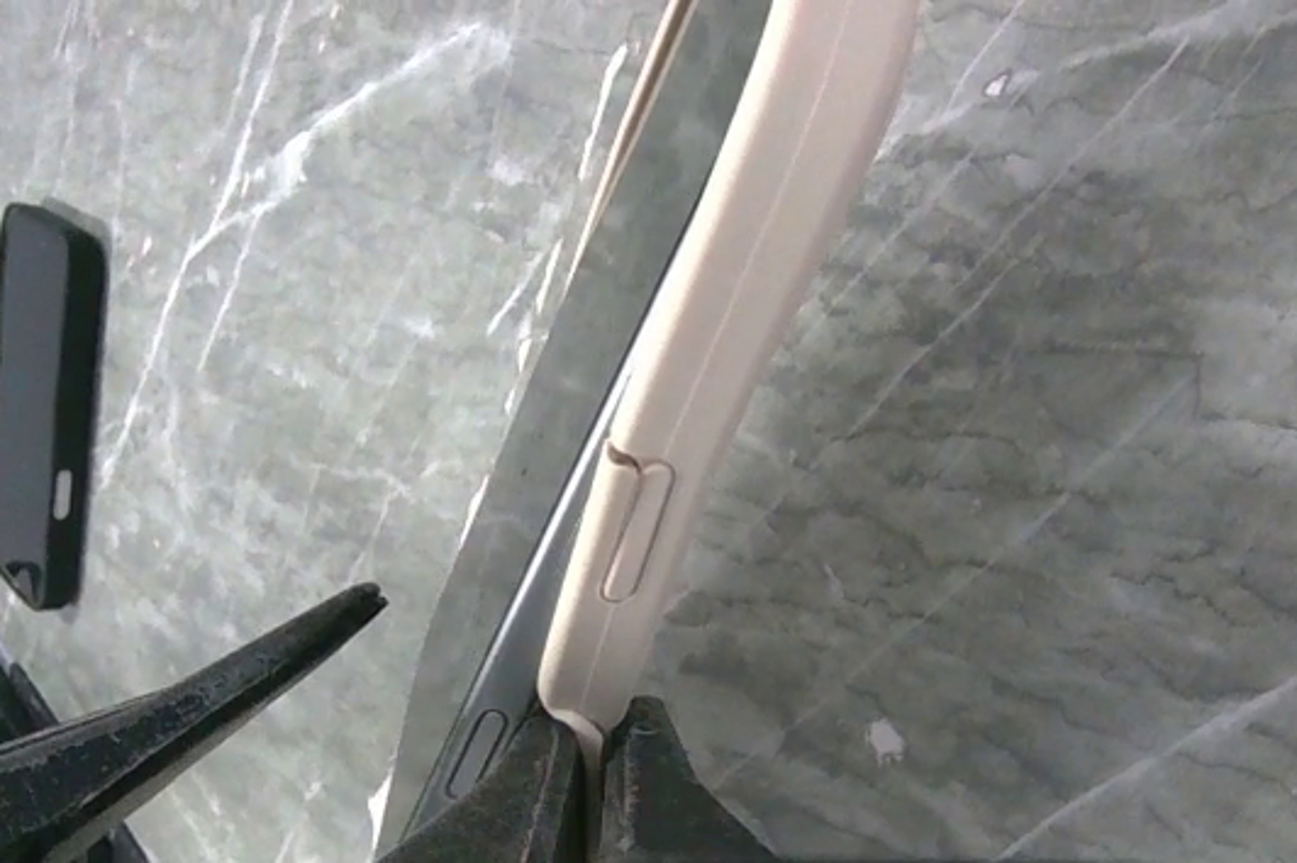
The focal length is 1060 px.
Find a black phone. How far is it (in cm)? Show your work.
Location: (40, 379)
Edges: (25, 600), (57, 211)
Span in the image = √((57 − 25)² + (600 − 211)²) = 390 px
True span ≈ 15.4 cm
Distance from the camera = focal length × true span ÷ span in the image = 1060 × 15.4 ÷ 390 = 41.9 cm
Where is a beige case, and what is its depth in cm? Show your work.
Location: (727, 303)
Edges: (642, 330), (759, 378)
Span in the image = √((759 − 642)² + (378 − 330)²) = 126 px
True span ≈ 1.2 cm
Distance from the camera = focal length × true span ÷ span in the image = 1060 × 1.2 ÷ 126 = 10.1 cm
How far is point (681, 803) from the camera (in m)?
0.099
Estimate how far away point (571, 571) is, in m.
0.113
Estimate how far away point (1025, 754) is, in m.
0.173
